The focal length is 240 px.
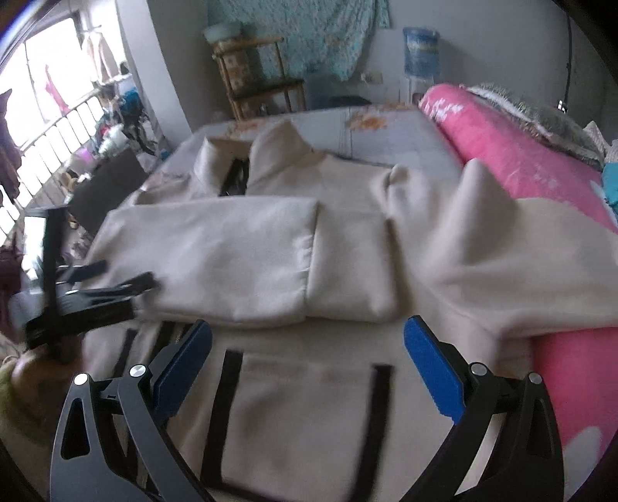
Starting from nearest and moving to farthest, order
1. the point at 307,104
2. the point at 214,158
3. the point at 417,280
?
the point at 417,280, the point at 214,158, the point at 307,104

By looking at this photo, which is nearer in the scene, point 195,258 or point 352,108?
point 195,258

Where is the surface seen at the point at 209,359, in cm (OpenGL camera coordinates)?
(-8.1, -8.3, -16.9)

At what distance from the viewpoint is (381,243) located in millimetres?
204

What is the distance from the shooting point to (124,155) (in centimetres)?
102.7

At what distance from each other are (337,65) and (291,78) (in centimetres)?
59.7

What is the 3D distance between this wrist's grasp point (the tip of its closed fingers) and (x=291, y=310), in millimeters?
47

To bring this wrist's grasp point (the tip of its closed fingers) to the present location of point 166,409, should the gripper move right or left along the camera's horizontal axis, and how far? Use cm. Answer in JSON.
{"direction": "left", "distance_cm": 5.0}

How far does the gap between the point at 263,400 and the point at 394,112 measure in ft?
1.865

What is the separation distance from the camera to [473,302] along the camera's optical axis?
0.144 meters

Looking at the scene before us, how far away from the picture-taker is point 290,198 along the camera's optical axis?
0.250 meters

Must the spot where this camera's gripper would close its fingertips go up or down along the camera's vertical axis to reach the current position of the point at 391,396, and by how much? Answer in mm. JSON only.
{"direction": "down", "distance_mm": 57}

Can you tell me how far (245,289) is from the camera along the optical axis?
7.80 inches

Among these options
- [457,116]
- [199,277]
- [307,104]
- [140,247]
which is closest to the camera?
[199,277]

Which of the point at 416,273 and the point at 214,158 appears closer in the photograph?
the point at 416,273

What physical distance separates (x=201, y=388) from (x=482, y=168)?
328 mm

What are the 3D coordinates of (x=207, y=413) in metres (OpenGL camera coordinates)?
(-0.077, -0.118, -0.140)

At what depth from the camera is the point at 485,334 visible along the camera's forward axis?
4.81 inches

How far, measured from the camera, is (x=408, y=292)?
0.575 feet

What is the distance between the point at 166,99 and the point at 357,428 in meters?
1.949

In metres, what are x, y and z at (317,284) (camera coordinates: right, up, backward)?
(0.007, -0.021, -0.183)

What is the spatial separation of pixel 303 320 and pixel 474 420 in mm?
143

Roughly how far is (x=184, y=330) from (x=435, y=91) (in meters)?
0.779

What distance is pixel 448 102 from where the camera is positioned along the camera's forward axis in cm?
41.3

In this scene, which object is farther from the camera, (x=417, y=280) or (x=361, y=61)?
(x=361, y=61)

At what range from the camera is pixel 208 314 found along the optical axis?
184 millimetres

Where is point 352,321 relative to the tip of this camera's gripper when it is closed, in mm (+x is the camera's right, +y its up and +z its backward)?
(32, -12, -45)
